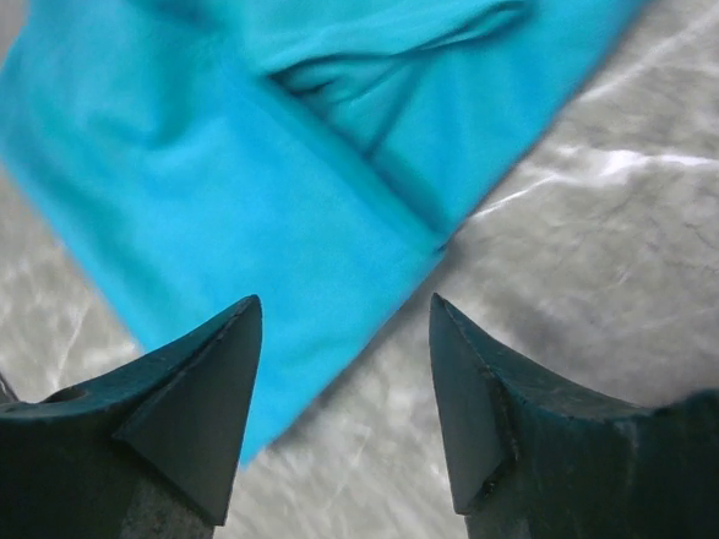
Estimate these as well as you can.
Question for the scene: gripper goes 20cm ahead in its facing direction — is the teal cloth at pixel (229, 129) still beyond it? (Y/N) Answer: N.
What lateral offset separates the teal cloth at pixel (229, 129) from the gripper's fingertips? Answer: Left: 5.8cm.
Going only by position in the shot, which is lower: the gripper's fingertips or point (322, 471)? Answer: Point (322, 471).
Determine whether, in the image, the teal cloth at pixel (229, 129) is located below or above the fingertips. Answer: Above.
